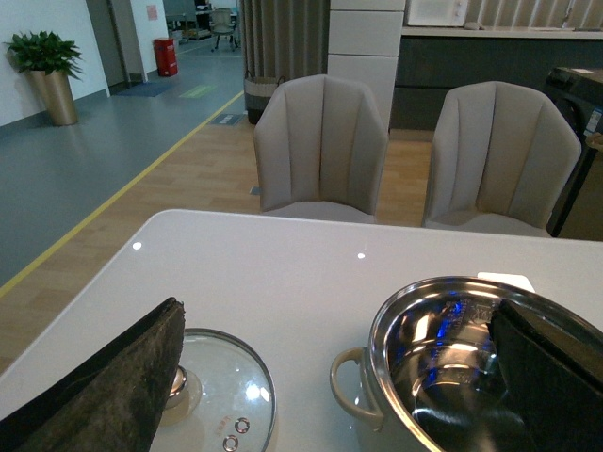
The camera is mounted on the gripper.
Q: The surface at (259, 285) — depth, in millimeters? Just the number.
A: 656
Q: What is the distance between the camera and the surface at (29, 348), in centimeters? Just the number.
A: 53.2
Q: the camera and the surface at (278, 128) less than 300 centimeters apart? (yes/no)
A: yes
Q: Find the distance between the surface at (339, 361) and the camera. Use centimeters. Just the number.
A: 36.8
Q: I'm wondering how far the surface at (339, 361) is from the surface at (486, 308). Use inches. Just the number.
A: 7.4
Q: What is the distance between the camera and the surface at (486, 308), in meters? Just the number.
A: 0.426
